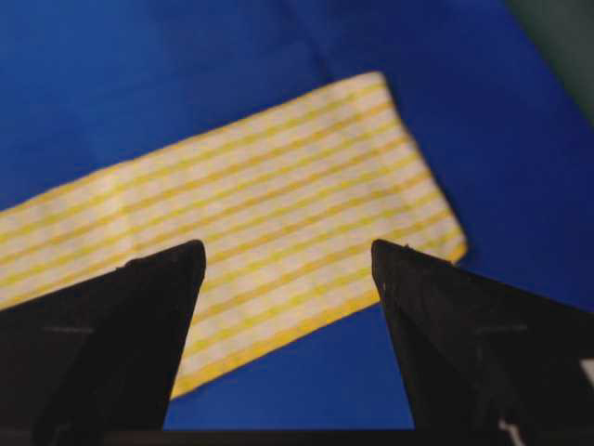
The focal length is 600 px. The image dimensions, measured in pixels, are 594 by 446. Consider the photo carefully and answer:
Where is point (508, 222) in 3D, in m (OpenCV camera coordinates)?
(0.120, -0.005, 0.337)

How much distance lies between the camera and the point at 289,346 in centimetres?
30.8

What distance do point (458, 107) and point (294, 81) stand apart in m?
0.10

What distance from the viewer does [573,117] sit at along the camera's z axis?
1.215 feet

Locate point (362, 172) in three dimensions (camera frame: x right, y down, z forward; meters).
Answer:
(0.041, -0.035, 0.356)

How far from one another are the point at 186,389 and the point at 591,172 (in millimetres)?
259

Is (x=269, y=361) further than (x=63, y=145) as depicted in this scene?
No

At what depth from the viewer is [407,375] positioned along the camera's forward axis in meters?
0.14

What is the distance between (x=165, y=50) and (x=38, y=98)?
0.09m

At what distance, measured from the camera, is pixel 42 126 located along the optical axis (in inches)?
15.11

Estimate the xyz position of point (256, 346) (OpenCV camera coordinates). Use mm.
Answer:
(-19, 59, 310)

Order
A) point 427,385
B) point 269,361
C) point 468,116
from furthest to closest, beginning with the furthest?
1. point 468,116
2. point 269,361
3. point 427,385

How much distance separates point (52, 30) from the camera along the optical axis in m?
0.42

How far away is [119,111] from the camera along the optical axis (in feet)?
1.27

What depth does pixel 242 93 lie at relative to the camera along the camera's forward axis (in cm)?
38.9

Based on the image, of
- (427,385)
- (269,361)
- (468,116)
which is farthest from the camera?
(468,116)

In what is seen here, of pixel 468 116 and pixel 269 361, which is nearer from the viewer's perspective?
pixel 269 361

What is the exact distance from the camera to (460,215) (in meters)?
0.34

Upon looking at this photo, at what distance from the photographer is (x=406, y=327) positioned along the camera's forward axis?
0.14m

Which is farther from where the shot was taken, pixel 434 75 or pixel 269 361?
pixel 434 75

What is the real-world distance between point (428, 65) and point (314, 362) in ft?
0.69

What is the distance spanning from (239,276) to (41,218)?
0.404 ft

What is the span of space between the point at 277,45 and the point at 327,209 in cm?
13.3
